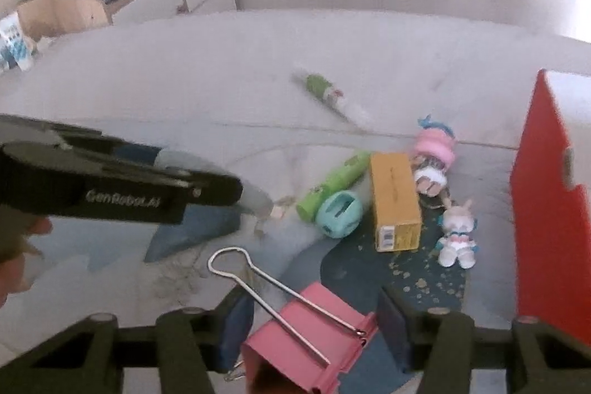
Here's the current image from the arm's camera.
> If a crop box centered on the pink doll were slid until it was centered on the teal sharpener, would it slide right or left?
left
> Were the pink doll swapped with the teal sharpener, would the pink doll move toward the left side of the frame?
yes
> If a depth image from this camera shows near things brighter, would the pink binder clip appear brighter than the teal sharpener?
yes
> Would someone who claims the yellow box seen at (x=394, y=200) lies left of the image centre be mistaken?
yes
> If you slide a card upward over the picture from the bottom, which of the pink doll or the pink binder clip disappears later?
the pink doll
